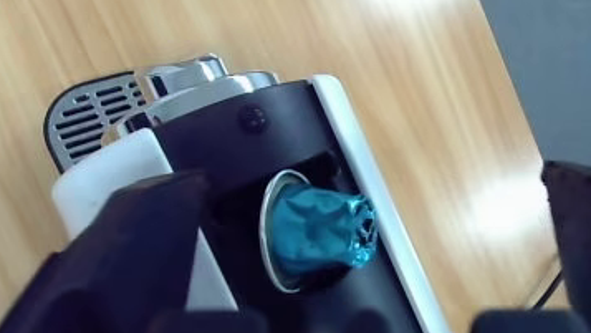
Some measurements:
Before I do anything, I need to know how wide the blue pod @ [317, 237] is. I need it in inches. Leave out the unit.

1.3

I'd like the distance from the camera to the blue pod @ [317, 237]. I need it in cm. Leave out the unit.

13.6

